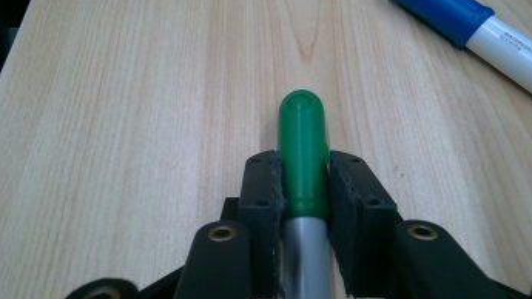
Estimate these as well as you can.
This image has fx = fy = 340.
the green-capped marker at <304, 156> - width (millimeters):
14
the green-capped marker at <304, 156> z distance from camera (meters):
0.09
